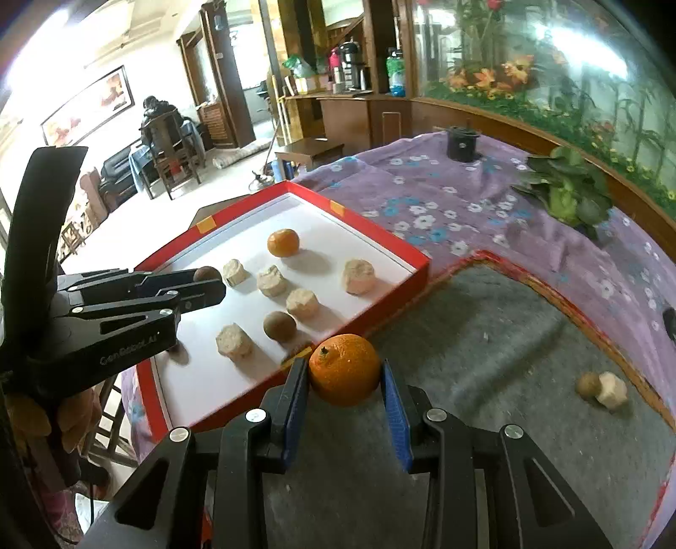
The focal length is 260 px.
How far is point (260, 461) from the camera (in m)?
0.063
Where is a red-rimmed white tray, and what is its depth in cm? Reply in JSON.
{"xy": [200, 391], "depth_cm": 18.3}
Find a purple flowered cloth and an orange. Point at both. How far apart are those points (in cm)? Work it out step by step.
Purple flowered cloth: pixel (449, 208), depth ≈ 31.3 cm
Orange: pixel (346, 362), depth ≈ 10.6 cm
Offset in the image plane ≈ 20.7 cm
Depth offset = 31.3 - 10.6 = 20.7 cm
Straight-line distance = sqrt(offset in the image plane^2 + depth offset^2) = sqrt(20.7^2 + 20.7^2) = 29.3 cm
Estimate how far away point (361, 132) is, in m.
1.325
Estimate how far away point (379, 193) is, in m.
0.351
